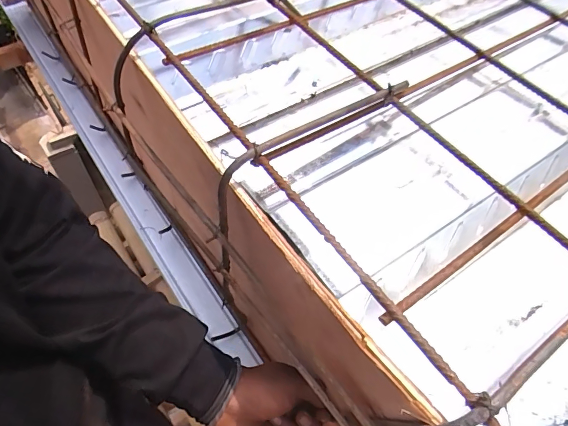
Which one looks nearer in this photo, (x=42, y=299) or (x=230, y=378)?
(x=42, y=299)

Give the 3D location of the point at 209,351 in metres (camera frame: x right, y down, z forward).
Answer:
(-0.075, 0.136, 0.379)

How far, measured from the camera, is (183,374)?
35.9 cm

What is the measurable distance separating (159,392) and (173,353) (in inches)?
1.55

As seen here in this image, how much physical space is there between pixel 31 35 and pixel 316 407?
113.6 centimetres

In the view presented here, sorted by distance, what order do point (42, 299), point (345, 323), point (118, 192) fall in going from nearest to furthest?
point (345, 323), point (42, 299), point (118, 192)

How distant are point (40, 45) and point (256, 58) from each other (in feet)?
2.614

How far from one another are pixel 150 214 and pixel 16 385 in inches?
19.85

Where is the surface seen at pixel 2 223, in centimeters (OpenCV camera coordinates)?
(-22.9, 0.8, 30.1)

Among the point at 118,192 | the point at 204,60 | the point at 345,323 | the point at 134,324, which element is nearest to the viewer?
the point at 345,323

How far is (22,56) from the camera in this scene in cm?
103.6

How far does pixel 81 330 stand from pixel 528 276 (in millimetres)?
395

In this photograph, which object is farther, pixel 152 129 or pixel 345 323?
pixel 152 129

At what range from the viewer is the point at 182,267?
723mm

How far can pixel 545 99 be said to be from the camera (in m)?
0.409

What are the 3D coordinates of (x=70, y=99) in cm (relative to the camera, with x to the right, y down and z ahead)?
(-51.5, -27.1, 89.5)

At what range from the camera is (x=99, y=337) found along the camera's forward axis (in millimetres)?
334

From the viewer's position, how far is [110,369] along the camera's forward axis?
0.349 meters

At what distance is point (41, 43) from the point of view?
0.961 m

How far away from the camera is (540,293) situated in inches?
13.82

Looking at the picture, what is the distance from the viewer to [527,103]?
1.366 feet

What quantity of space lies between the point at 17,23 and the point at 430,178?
1.189m
